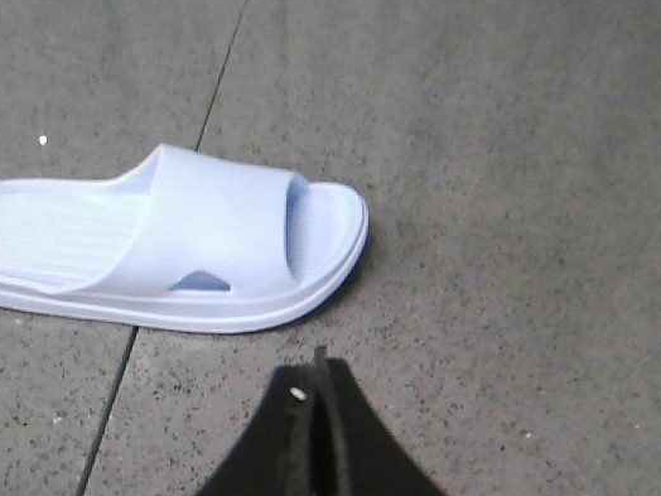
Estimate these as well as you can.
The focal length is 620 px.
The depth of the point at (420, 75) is 51.3 centimetres.
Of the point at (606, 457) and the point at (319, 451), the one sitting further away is the point at (606, 457).
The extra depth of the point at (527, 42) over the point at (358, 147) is 11.4 centimetres.
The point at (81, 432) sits 28.9 centimetres from the camera.
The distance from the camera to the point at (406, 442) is 29.5 centimetres.
